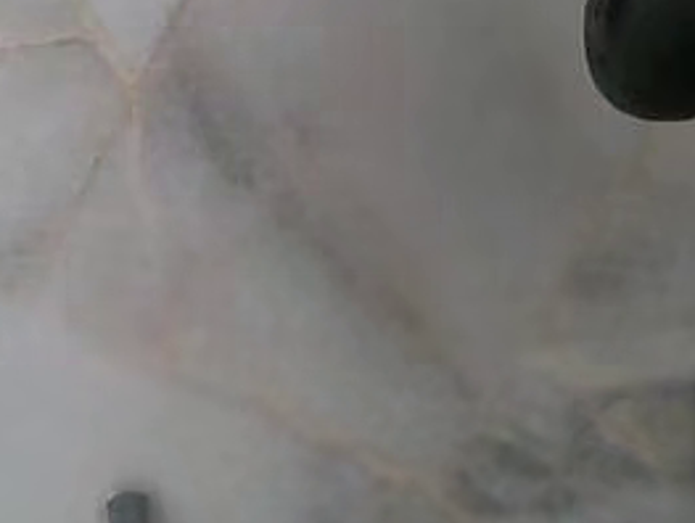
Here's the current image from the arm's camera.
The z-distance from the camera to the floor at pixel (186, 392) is 0.704 metres.
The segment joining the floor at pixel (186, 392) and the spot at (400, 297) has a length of 0.157 metres.
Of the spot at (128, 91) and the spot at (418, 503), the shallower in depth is the spot at (128, 91).
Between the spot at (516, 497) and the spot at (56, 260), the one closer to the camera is the spot at (56, 260).
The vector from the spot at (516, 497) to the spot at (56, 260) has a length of 0.359 metres.
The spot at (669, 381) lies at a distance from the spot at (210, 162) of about 0.359 metres.
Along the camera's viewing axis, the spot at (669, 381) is 0.769 metres out.
